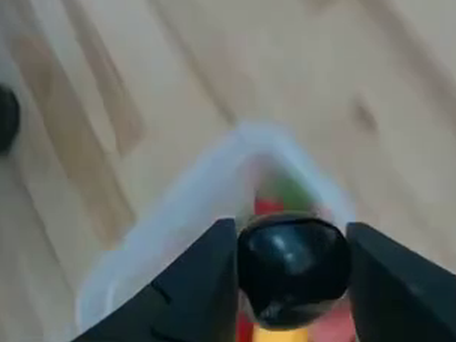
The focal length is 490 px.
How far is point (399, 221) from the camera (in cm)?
27.2
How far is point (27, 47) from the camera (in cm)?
42.5
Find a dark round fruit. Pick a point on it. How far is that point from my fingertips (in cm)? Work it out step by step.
Where the fingertips would meet: pixel (304, 244), depth ≈ 10.9 cm
Dark round fruit: pixel (291, 270), depth ≈ 9.5 cm
Ahead = object depth - fingertip depth = 9.5 - 10.9 = -1.4 cm
Right of the fingertips ≈ -0.4 cm
Down from the fingertips ≈ 0.3 cm
Straight-line distance = sqrt(ahead^2 + right^2 + down^2) = sqrt((-1.4)^2 + (-0.4)^2 + 0.3^2) = 1.5 cm
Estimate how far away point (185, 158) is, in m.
0.341
